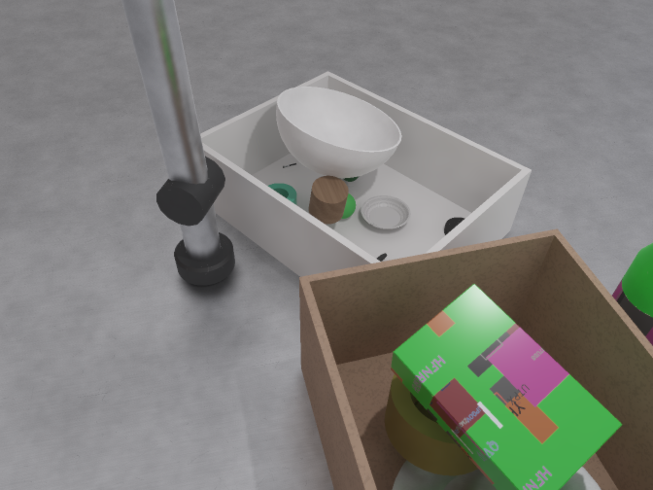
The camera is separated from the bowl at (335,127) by 35.8 inches.
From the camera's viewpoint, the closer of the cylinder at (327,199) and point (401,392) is point (401,392).
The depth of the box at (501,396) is 18.2 inches.
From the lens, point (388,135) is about 34.2 inches away.
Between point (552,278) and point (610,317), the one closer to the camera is point (610,317).
